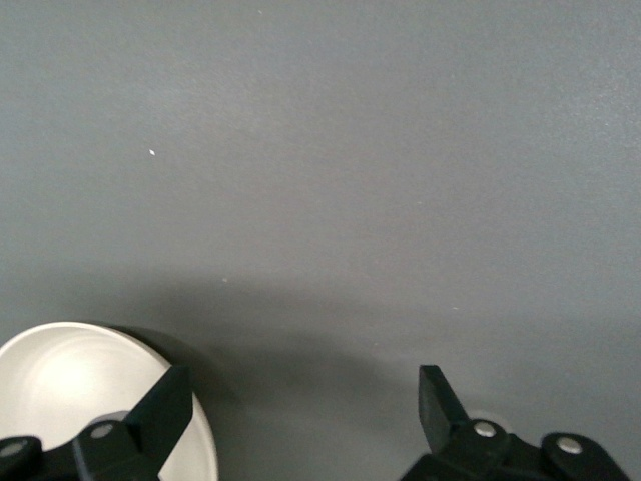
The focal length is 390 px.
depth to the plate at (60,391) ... 29.5cm
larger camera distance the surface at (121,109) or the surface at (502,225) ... the surface at (121,109)
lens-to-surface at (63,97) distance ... 27.8cm
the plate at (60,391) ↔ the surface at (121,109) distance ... 21.7cm
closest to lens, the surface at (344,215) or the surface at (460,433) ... the surface at (460,433)
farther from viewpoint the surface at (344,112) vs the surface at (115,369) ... the surface at (115,369)
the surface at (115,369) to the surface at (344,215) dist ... 20.4cm
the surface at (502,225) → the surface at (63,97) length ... 31.2cm
